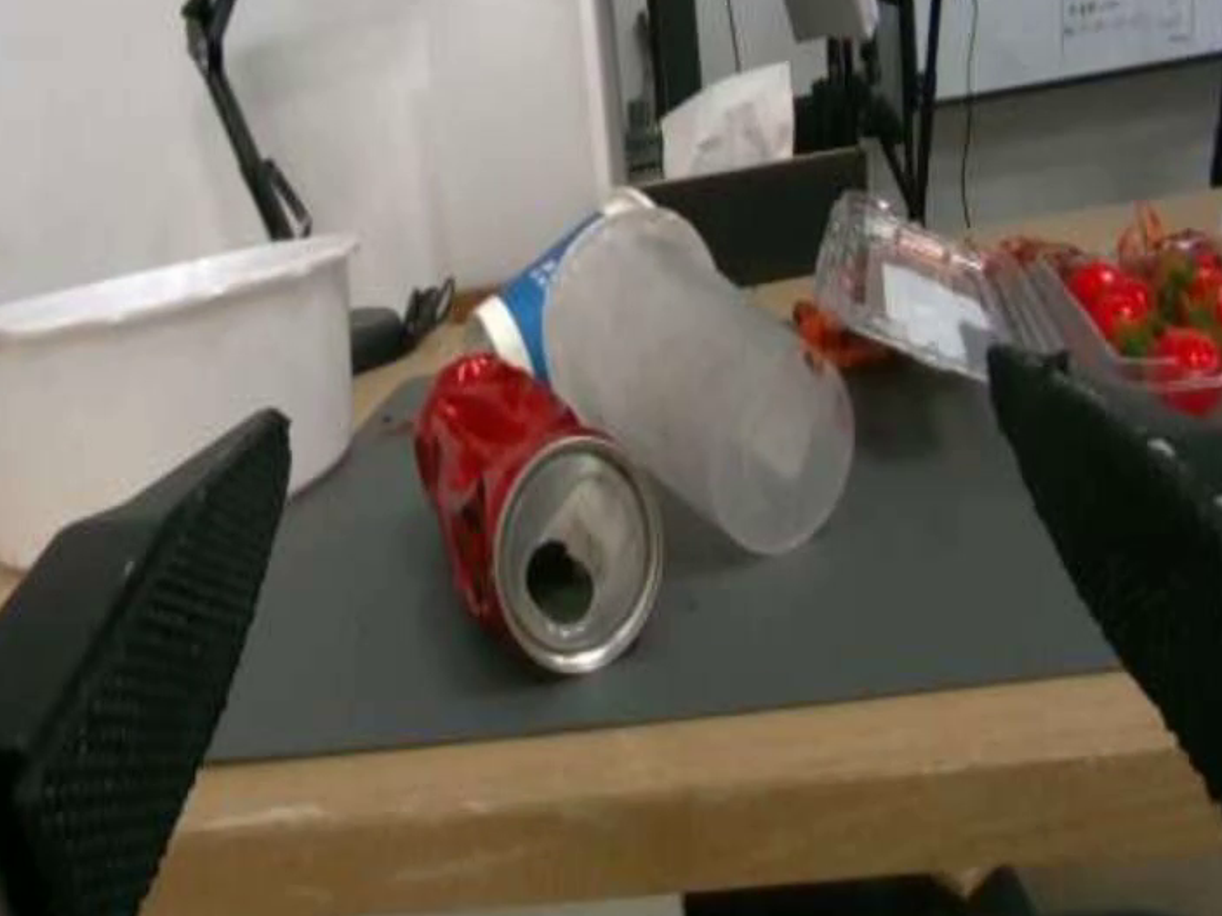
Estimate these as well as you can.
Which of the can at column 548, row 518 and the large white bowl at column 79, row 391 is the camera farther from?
Farther: the large white bowl

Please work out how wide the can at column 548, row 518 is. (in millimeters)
roughly 62 millimeters

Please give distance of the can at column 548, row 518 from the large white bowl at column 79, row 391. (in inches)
approx 9.2 inches

